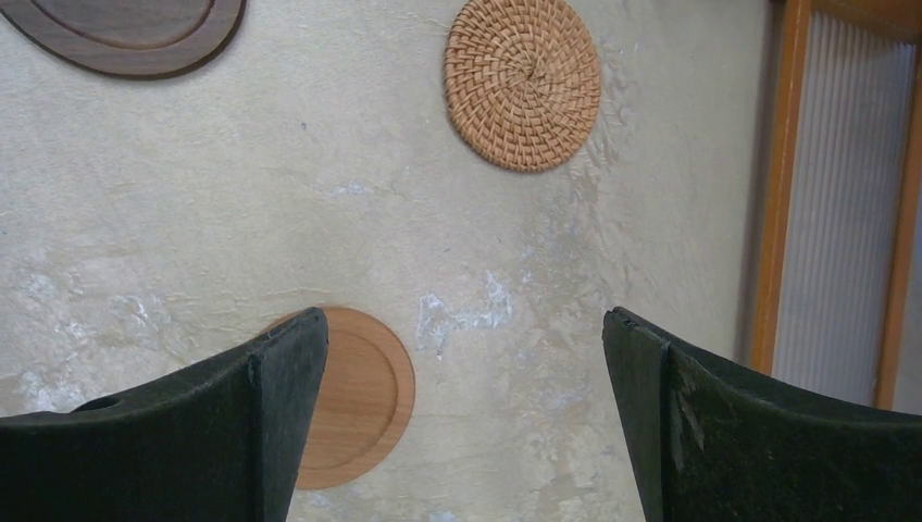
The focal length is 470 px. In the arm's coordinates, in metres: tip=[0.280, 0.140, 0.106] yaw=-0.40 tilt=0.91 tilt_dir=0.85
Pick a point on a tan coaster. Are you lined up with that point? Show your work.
Tan coaster: at (366, 396)
Spot straight below the gripper: (391, 288)
Error right in the image ≈ -0.013 m
Error up in the image ≈ -0.054 m
Image right, in the arm's axes = (cos(yaw), sin(yaw)) = (cos(-0.40), sin(-0.40)) = (0.921, -0.389)
Image up, in the arm's axes = (-sin(yaw), cos(yaw)) = (0.389, 0.921)
Move = error right * image right + error up * image up = -0.013 * (0.921, -0.389) + (-0.054) * (0.389, 0.921) = (-0.033, -0.045) m
New position = tip + move = (0.280, 0.140) + (-0.033, -0.045) = (0.247, 0.095) m
Length of the move = sqrt((-0.033)^2 + (-0.045)^2) = 0.056 m
Lined up (within 0.02 m)? 0.056 >= 0.02, so no
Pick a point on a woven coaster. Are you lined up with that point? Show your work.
Woven coaster: at (523, 84)
Spot straight below the gripper: (391, 288)
Error right in the image ≈ 0.072 m
Error up in the image ≈ 0.110 m
Image right, in the arm's axes = (cos(yaw), sin(yaw)) = (cos(-0.40), sin(-0.40)) = (0.921, -0.389)
Image up, in the arm's axes = (-sin(yaw), cos(yaw)) = (0.389, 0.921)
Move = error right * image right + error up * image up = 0.072 * (0.921, -0.389) + 0.110 * (0.389, 0.921) = (0.109, 0.073) m
New position = tip + move = (0.280, 0.140) + (0.109, 0.073) = (0.389, 0.213) m
Length of the move = sqrt(0.109^2 + 0.073^2) = 0.131 m
Lined up (within 0.02 m)? 0.131 >= 0.02, so no
